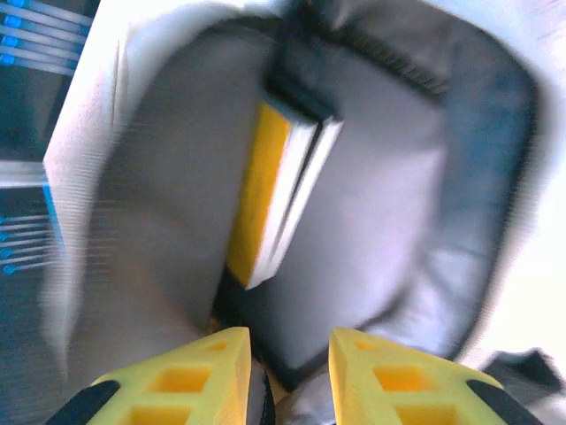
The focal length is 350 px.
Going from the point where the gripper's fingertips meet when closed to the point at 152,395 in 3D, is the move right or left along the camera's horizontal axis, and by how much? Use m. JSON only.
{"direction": "left", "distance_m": 0.024}

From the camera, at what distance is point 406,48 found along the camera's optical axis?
213 millimetres

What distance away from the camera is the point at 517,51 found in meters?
0.176

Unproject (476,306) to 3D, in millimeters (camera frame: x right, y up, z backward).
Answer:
(113, -54, -203)

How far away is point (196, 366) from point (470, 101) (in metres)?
0.197

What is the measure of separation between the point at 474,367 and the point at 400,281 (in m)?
0.065

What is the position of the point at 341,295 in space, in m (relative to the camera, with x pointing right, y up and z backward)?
(0.043, -0.059, -0.259)

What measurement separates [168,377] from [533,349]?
200mm

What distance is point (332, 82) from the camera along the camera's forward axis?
0.766ft

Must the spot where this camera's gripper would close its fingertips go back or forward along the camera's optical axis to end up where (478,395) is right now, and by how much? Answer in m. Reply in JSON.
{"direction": "back", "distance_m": 0.035}

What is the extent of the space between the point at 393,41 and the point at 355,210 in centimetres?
11.2

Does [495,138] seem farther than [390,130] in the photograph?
No

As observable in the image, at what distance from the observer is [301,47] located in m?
0.236

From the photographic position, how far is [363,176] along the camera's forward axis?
0.240 meters

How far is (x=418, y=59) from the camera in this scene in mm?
209

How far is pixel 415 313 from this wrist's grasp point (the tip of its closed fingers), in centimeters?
16.3

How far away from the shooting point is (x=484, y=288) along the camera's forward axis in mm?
199

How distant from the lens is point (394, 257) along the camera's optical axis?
23.4 centimetres

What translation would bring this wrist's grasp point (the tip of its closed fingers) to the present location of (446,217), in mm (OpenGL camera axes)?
(97, 34, -116)

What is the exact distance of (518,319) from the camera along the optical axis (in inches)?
7.43

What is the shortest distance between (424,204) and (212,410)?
0.193 meters

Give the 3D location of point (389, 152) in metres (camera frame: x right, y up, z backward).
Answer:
(0.069, 0.041, -0.226)

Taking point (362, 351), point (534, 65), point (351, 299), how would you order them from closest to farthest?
point (362, 351) → point (534, 65) → point (351, 299)

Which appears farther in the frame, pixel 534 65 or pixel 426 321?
pixel 426 321

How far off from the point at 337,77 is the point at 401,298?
155 mm

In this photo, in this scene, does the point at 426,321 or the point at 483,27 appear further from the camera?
the point at 426,321

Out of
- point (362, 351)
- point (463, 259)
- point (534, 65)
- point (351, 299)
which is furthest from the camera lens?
point (351, 299)
